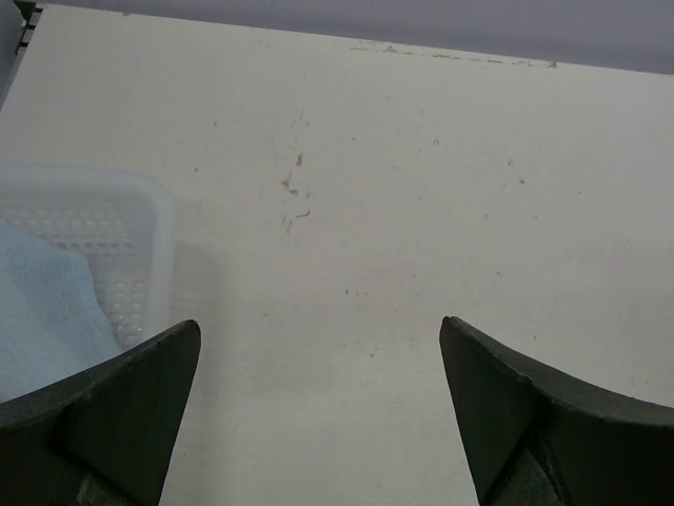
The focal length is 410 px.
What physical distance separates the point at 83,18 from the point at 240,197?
0.31 m

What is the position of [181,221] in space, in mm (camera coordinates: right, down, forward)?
(-156, -33, 393)

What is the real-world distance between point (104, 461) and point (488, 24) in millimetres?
608

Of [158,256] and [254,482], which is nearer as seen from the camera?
[158,256]

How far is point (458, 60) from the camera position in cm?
53.7

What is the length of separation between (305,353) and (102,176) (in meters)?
0.21

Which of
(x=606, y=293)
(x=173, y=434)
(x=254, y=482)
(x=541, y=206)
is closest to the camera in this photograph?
(x=173, y=434)

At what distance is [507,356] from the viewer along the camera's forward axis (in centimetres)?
10.4

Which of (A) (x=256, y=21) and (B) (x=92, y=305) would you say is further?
(A) (x=256, y=21)

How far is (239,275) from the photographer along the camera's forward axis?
0.38 meters

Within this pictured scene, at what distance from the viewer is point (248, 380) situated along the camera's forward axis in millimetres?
344

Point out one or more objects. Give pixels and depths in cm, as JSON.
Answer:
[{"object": "light blue towel", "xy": [42, 306], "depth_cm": 28.1}]

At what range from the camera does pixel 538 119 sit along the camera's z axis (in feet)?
1.68

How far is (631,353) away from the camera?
401 mm

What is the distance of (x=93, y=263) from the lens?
34.1cm

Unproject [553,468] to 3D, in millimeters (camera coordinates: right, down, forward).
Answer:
(38, 38, 73)

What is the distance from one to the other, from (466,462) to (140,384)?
317 millimetres

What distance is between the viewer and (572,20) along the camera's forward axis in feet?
1.71
